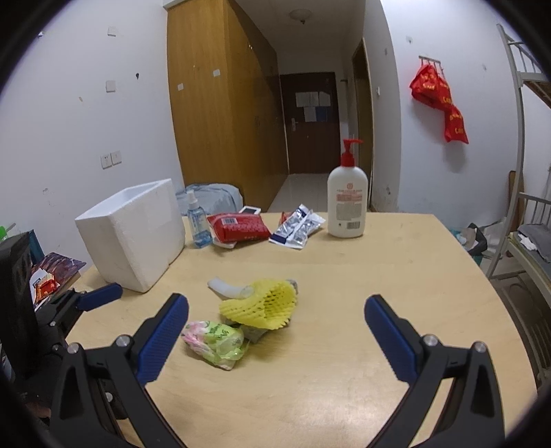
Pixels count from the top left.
Say the depth of the white foam tube at column 226, row 288.
(A) 279 cm (B) 65 cm (C) 134 cm (D) 31 cm
D
how far is it the green-and-pink soft pack at column 215, row 343 to the white foam tube at column 226, row 288
(A) 11 cm (B) 6 cm
A
How far from the camera would you say the white foam box at column 134, row 233 is?
(A) 30 cm (B) 20 cm
A
Is the distance from the camera to the spot at pixel column 119, row 324 smaller than the distance from the camera to the green-and-pink soft pack at column 215, row 343?
(A) Yes (B) No
B
How far off is the spot at pixel column 242, row 153 from whoever took this picture?
(A) 173 cm (B) 120 cm
A
In terms of depth, which comes first from the camera: the spot at pixel column 365, row 378 or the spot at pixel column 152, row 84?
(A) the spot at pixel column 152, row 84 (B) the spot at pixel column 365, row 378
B
If you measured from the camera, would the spot at pixel column 307, row 161 or the spot at pixel column 115, row 333 be closer?
(A) the spot at pixel column 307, row 161 (B) the spot at pixel column 115, row 333
B
How far back from the lens is the spot at pixel column 272, row 205?
(A) 159 cm (B) 269 cm (C) 456 cm
B
